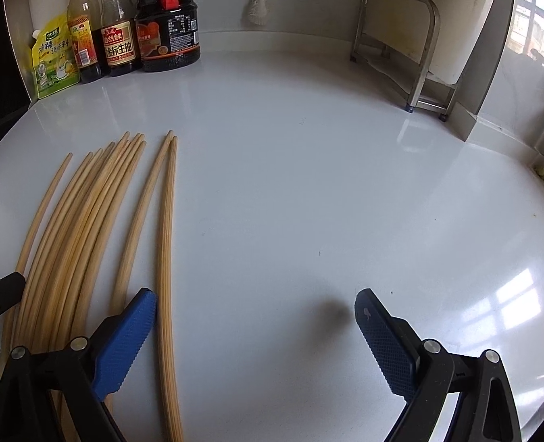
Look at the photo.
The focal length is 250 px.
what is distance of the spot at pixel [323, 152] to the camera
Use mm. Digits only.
193
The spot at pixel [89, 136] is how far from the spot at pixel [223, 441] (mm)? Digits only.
281
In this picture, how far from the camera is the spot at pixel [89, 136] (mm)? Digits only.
197
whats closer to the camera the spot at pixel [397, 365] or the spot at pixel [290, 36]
spot at pixel [397, 365]
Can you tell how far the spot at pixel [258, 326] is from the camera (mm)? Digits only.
110
